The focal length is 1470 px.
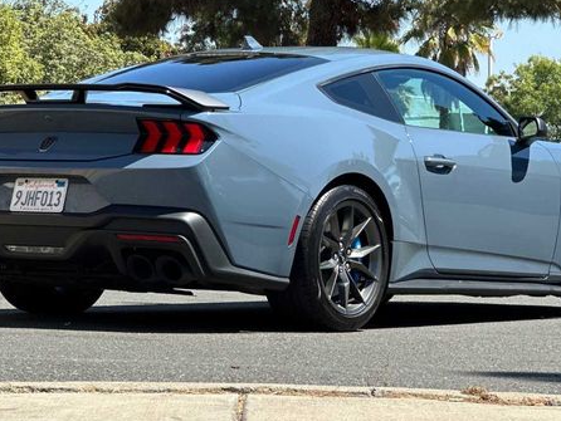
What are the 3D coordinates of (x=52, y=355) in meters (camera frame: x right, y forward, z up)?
(-0.97, 6.25, -0.61)

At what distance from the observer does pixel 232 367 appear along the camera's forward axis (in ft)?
19.7

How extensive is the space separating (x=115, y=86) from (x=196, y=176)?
618 millimetres

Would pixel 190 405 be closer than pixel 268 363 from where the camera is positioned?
Yes

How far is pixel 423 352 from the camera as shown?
678cm

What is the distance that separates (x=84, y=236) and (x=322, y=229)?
1150mm

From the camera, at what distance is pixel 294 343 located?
22.5 feet

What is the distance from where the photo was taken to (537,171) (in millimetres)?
8620

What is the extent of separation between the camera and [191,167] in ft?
22.2

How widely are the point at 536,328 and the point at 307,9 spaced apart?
19.7m

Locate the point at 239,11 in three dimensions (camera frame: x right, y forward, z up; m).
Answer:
(-0.74, 26.51, 3.59)

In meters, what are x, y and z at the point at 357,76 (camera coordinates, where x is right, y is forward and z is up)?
(0.41, 7.84, 0.72)

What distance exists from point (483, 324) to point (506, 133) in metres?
1.12

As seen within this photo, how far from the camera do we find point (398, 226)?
765 centimetres

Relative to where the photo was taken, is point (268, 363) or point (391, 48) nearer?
point (268, 363)

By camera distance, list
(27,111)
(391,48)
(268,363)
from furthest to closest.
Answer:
(391,48), (27,111), (268,363)

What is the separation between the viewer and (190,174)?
6.77 metres

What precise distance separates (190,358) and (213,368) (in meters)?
0.31

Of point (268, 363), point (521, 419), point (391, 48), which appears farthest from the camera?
point (391, 48)

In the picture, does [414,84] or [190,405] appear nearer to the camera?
[190,405]

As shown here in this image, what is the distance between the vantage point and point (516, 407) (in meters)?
5.11

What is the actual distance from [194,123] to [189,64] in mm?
1173

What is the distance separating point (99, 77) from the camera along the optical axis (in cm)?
807
